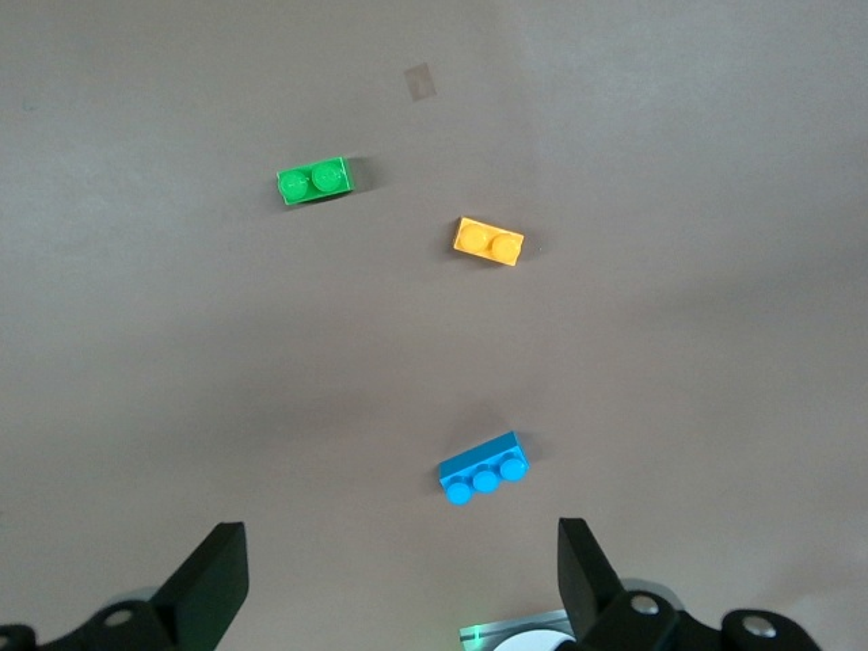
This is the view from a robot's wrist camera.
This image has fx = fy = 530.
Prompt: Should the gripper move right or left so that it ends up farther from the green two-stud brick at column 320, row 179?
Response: Right.

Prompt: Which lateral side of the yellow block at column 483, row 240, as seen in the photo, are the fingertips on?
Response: Left.

